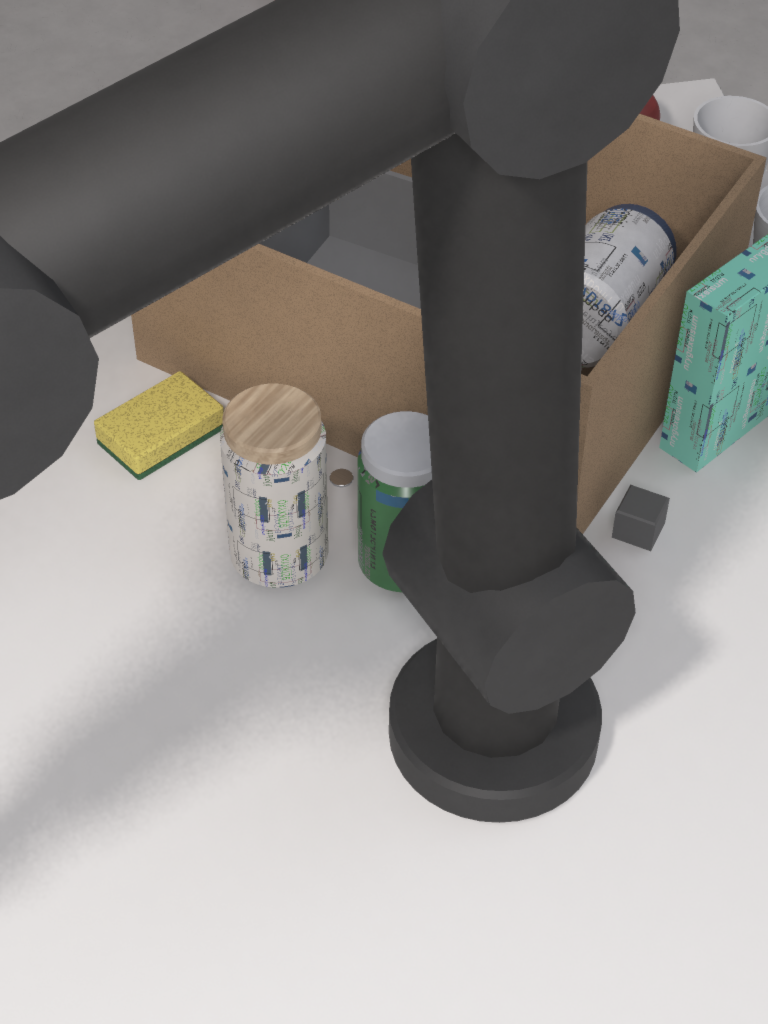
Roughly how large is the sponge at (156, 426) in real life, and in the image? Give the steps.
True size ≈ 9.1 cm
Opposite edges: (110, 454), (209, 395)
Size in the image = √((209 - 110)² + (454 - 395)²) = 115 px
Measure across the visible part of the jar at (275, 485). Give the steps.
True size ≈ 7.1 cm
Opposite edges: (224, 487), (326, 484)
Size in the image = √((326 - 224)² + (487 - 484)²) = 102 px
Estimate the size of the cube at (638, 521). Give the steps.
True size ≈ 4.1 cm
Opposite edges: (631, 543), (649, 491)
Size in the image = √((649 - 631)² + (543 - 491)²) = 55 px
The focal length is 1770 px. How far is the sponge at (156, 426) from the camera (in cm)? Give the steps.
Distance from the camera = focal length · true size / size in the image = 1770 · 9.1 / 115 = 140.1 cm
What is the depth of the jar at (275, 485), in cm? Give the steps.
Distance from the camera = focal length · true size / size in the image = 1770 · 7.1 / 102 = 123.2 cm
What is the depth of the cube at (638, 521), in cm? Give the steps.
Distance from the camera = focal length · true size / size in the image = 1770 · 4.1 / 55 = 131.9 cm
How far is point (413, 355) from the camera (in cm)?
126.9
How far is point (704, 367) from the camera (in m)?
1.301
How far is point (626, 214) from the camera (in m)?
1.369
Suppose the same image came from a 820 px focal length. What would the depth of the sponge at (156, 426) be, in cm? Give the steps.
Distance from the camera = focal length · true size / size in the image = 820 · 9.1 / 115 = 64.9 cm
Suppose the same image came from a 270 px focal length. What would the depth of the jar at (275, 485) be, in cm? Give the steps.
Distance from the camera = focal length · true size / size in the image = 270 · 7.1 / 102 = 18.8 cm
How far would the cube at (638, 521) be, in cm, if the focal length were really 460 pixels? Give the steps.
Distance from the camera = focal length · true size / size in the image = 460 · 4.1 / 55 = 34.3 cm
